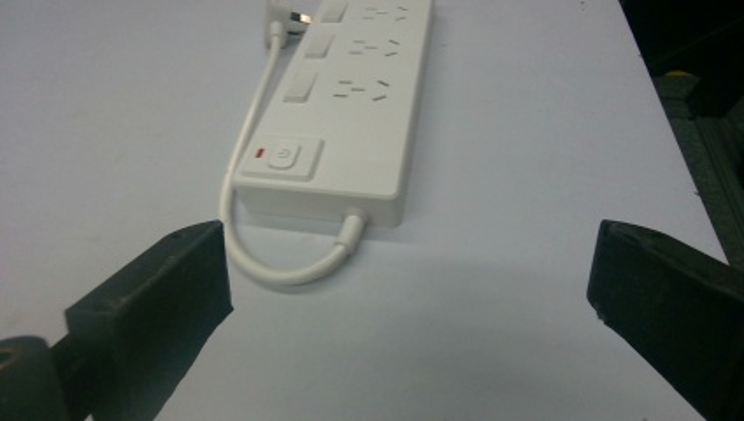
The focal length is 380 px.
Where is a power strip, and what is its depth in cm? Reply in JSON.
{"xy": [323, 165], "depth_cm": 19.2}
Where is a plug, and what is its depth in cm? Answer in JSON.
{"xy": [288, 21], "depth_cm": 28.4}
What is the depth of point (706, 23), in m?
1.030
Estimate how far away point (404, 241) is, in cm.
19.2
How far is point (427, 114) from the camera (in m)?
0.246
